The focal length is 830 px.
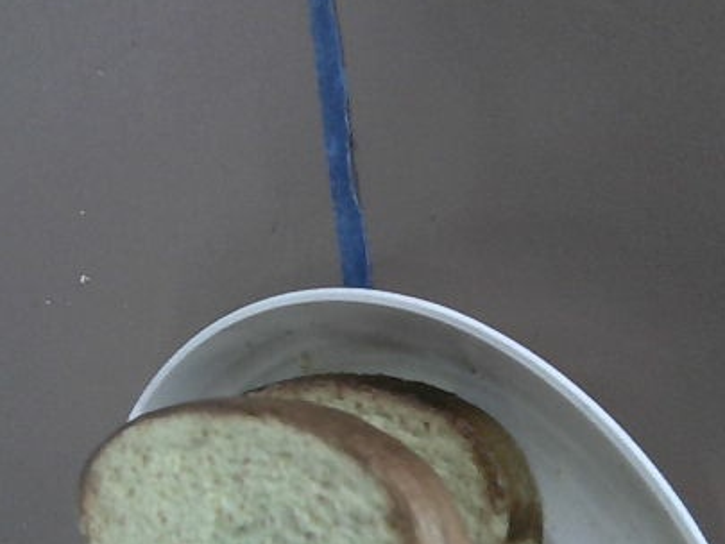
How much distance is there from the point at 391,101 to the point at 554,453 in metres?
0.104

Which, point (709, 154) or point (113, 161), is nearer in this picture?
point (709, 154)

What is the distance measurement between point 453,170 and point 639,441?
8.2 centimetres

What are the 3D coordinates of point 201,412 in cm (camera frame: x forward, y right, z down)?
(15.6, -3.1, 2.7)

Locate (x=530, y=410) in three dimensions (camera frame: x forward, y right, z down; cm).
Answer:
(20.2, 4.1, 3.4)

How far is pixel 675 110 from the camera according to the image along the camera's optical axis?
186 mm

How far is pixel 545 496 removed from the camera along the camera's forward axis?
0.197 m

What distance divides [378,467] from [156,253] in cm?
16.7

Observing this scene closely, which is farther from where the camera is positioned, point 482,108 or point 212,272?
point 212,272

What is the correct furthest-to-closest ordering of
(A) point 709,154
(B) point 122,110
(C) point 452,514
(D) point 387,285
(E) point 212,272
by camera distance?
(B) point 122,110
(E) point 212,272
(D) point 387,285
(A) point 709,154
(C) point 452,514

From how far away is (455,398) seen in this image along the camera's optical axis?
0.203m

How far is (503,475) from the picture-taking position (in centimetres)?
18.7

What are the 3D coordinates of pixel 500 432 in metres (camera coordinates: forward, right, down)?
(0.199, 0.033, 0.039)

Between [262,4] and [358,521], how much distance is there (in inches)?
6.83

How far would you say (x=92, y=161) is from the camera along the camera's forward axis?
30.6 cm

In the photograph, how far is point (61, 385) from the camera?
0.319 meters

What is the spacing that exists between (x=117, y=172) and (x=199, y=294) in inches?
2.34

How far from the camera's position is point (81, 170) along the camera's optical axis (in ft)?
1.015

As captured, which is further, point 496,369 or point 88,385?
point 88,385

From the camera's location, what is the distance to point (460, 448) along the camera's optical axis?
18.7cm

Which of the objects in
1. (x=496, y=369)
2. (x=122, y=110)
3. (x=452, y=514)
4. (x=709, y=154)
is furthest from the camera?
(x=122, y=110)

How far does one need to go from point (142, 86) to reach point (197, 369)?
110 mm

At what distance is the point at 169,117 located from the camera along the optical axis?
281mm
